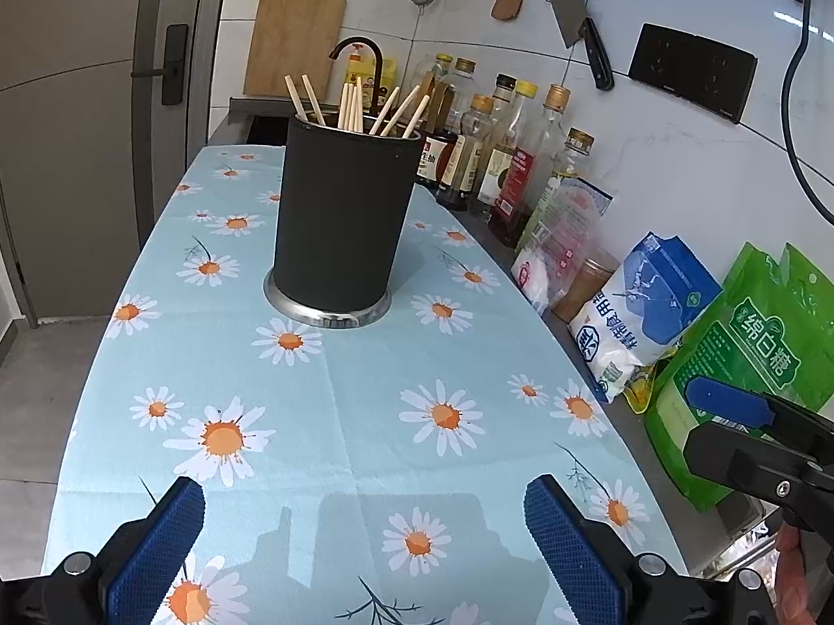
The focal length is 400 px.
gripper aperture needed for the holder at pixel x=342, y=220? 9.8 cm.
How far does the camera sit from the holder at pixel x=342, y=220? 27.7 cm.
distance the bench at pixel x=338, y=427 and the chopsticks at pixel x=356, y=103 26.7 cm.
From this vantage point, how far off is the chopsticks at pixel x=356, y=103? 29.0 cm.
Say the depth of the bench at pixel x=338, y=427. 26.2 cm.
